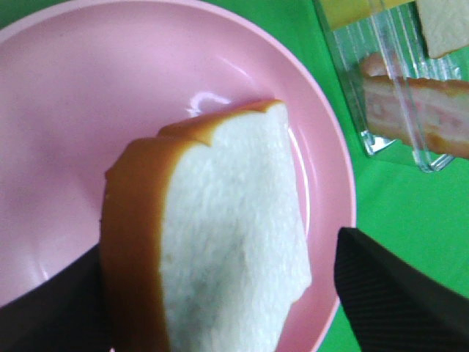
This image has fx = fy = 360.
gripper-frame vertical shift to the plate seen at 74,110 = 3.6 cm up
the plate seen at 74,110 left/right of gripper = left
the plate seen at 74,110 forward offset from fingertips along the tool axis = 5.7 cm
